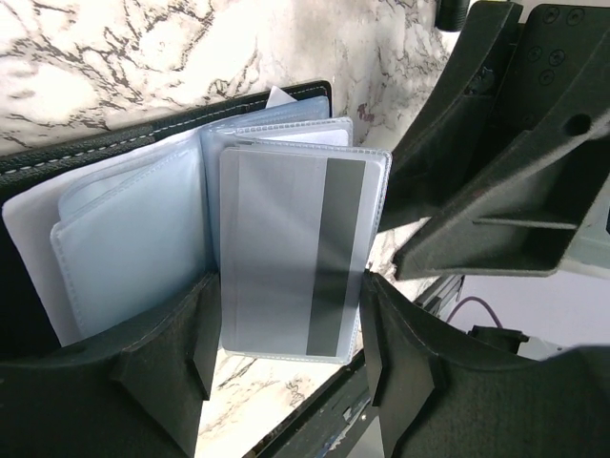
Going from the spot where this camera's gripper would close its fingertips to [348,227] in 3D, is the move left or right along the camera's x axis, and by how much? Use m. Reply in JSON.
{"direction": "right", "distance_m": 0.021}

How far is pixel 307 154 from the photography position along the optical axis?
0.398ft

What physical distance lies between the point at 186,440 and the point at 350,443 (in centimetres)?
37.5

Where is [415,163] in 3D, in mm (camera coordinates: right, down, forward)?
(48, -31, 167)

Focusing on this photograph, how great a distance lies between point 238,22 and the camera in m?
0.130

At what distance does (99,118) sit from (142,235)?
35 millimetres

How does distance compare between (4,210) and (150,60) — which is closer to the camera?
(4,210)

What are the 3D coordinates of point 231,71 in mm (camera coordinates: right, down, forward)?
(-28, -58, 133)

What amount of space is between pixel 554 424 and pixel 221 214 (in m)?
0.109

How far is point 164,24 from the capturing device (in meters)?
0.108

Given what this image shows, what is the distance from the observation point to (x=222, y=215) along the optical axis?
0.422 ft

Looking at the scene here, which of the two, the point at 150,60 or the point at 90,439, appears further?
the point at 150,60

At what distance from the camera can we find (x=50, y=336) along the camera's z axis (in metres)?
0.102

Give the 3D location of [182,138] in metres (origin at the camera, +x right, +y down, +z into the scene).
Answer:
(-0.041, -0.031, 0.122)

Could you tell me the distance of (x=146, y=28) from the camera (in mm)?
103

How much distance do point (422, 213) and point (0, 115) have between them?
0.165 meters

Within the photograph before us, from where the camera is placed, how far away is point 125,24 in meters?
0.099

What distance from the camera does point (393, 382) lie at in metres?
0.091

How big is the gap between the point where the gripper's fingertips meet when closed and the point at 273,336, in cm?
2.4

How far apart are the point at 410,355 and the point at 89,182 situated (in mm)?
91

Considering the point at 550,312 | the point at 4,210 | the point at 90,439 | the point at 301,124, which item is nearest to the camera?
the point at 90,439

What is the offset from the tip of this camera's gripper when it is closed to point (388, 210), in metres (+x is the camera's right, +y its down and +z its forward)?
(0.044, -0.030, 0.023)

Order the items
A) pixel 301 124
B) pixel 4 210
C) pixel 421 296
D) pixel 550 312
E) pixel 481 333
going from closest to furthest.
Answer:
pixel 4 210 < pixel 301 124 < pixel 481 333 < pixel 421 296 < pixel 550 312

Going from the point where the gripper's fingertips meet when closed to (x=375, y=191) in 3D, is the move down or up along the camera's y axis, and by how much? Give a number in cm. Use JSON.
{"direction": "up", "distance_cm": 3.3}

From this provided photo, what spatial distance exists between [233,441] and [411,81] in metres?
0.267

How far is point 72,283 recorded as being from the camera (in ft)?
0.328

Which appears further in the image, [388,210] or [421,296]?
[421,296]
